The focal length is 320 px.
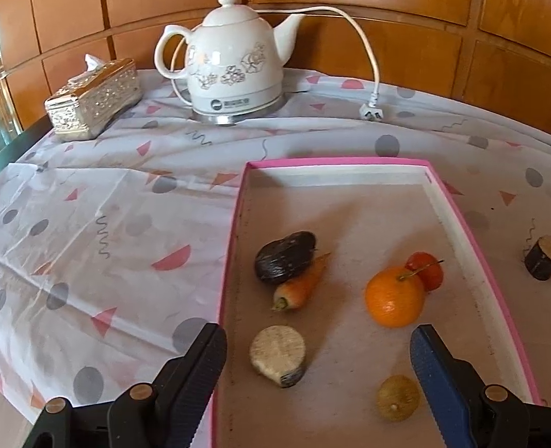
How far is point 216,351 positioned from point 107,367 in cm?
14.9

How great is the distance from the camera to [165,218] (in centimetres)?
30.6

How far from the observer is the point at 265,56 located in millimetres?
404

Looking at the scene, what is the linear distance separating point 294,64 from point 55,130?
475 mm

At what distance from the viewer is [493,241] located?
0.836 feet

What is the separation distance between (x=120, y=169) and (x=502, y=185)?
1.595 feet

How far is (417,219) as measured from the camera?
274 mm

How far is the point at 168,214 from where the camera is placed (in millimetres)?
310

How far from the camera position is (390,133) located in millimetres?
355

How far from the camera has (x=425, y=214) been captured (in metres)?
0.277

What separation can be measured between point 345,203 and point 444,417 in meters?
0.241

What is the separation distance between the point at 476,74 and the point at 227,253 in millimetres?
484

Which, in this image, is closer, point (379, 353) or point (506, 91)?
point (379, 353)

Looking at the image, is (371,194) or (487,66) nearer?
(371,194)

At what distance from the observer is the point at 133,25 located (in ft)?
1.865

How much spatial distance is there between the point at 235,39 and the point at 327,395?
42.2 cm

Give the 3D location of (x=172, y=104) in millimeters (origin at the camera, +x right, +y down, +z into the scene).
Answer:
(-191, -217, 529)

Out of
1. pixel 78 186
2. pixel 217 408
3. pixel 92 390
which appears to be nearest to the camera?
pixel 217 408

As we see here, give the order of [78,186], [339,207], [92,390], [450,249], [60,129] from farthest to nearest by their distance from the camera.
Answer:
1. [60,129]
2. [78,186]
3. [339,207]
4. [450,249]
5. [92,390]

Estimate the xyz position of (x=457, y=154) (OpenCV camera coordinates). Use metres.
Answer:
(0.227, -0.092, 0.348)

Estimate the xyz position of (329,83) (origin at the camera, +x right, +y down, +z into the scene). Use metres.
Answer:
(0.085, -0.236, 0.490)

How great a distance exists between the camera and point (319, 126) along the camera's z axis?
38.4cm
